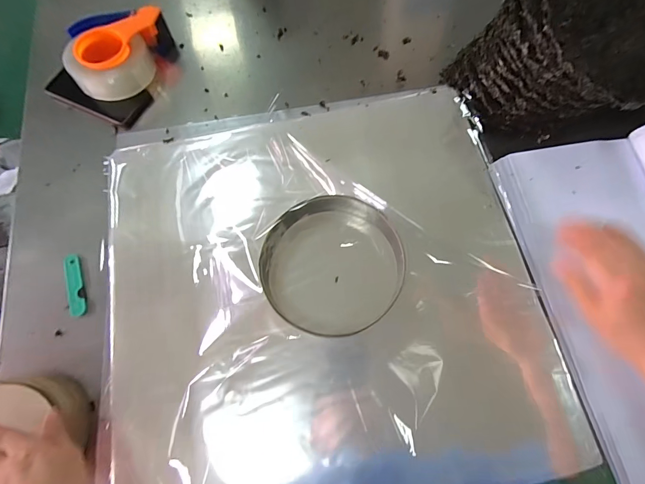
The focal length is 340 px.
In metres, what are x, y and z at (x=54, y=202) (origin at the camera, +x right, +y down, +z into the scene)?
(-0.425, -0.062, 0.550)

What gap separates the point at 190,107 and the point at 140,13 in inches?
6.96

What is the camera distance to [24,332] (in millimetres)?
472

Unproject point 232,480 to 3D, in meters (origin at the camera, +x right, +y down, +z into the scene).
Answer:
(-0.104, 0.277, 0.404)

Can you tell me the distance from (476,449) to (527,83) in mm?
466

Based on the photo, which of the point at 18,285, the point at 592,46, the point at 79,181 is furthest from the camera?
the point at 79,181

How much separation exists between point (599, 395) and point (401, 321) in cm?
25.3

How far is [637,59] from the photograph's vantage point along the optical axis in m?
0.387

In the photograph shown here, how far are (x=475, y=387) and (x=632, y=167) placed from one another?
409 millimetres

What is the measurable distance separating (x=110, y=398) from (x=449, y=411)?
16.53 inches

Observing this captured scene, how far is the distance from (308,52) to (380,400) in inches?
22.76

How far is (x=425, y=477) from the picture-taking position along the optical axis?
39.1 centimetres

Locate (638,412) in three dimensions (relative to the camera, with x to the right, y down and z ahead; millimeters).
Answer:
(377, 203, 403)

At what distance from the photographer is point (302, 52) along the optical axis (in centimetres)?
61.3

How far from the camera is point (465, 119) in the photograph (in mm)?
523

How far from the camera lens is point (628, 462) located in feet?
1.286

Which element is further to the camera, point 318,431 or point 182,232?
point 182,232

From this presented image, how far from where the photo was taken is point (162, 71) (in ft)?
2.046

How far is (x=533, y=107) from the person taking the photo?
46.6cm

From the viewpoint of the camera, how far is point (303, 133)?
0.543 meters

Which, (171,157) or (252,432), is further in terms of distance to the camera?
(171,157)

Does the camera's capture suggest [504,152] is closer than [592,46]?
No

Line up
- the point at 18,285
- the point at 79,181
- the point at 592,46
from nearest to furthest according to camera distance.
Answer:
1. the point at 592,46
2. the point at 18,285
3. the point at 79,181
